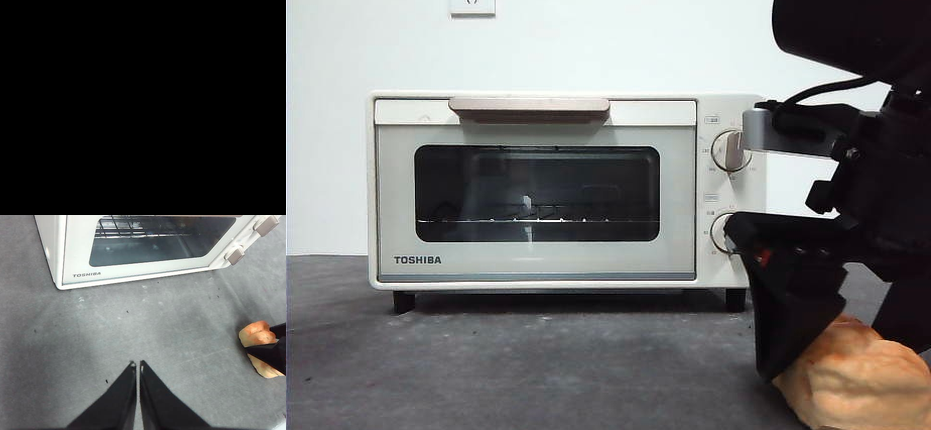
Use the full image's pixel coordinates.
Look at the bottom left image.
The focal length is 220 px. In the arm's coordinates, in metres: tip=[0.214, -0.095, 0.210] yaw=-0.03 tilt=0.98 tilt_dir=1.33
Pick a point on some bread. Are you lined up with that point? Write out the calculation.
Bread: pixel (257, 336)
Where the gripper would land if it went straight down: (96, 414)
Gap right in the picture ≈ 0.275 m
Gap up in the picture ≈ 0.136 m
Picture right, in the arm's axes = (cos(yaw), sin(yaw)) = (cos(-0.03), sin(-0.03)) = (1.000, -0.030)
Picture up, in the arm's axes = (-sin(yaw), cos(yaw)) = (0.030, 1.000)
Move = gap right × picture right + gap up × picture up = 0.275 × (1.000, -0.030) + 0.136 × (0.030, 1.000) = (0.279, 0.128) m
Target = tip + move = (0.214, -0.095) + (0.279, 0.128) = (0.493, 0.033) m
Length of the move = √(0.279² + 0.128²) = 0.307 m
Lined up (within 0.02 m)? 0.307 ≥ 0.02, so no
